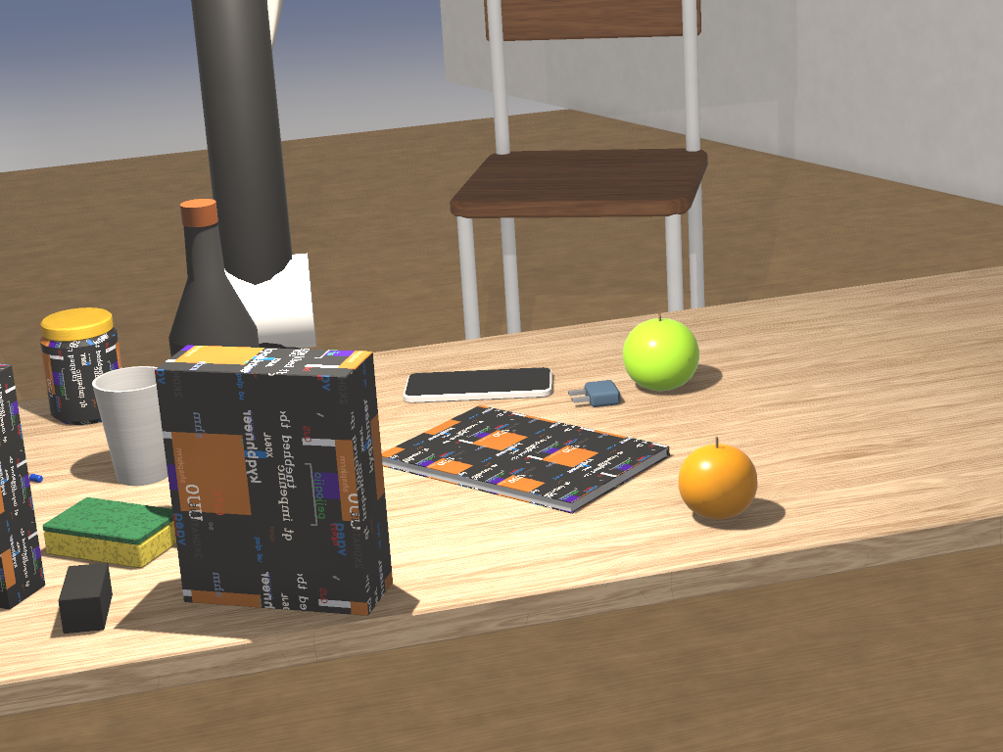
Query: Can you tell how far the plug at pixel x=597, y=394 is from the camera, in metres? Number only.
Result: 1.94
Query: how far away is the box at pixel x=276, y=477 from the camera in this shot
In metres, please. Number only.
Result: 1.51
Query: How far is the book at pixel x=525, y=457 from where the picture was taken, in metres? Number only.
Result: 1.80
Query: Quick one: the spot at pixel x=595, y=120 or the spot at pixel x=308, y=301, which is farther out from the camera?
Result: spot at pixel x=595, y=120
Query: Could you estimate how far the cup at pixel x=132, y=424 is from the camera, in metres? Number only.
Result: 1.79
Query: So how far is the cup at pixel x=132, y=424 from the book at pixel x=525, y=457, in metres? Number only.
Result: 0.37
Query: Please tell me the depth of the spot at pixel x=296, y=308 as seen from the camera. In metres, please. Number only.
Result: 1.85
